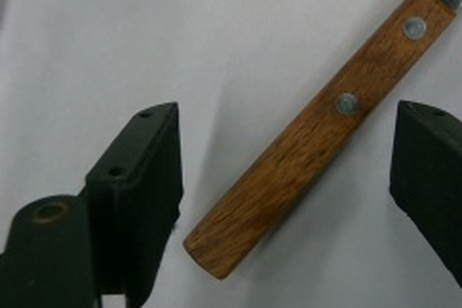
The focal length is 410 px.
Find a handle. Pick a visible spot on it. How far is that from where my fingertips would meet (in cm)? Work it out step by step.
Where the fingertips would meet: at (289, 130), depth ~ 11.4 cm
Handle: at (327, 132), depth ~ 11.2 cm
Ahead = object depth - fingertip depth = 11.2 - 11.4 = -0.2 cm
Right of the fingertips ~ 1.0 cm
Down from the fingertips ~ 0.0 cm
Total distance = sqrt(ahead**2 + right**2 + down**2) = sqrt((-0.2)**2 + 1.0**2 + 0.0**2) = 1.0 cm
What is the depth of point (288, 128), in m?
0.114
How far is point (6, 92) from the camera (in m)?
0.132
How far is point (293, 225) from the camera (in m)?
0.121
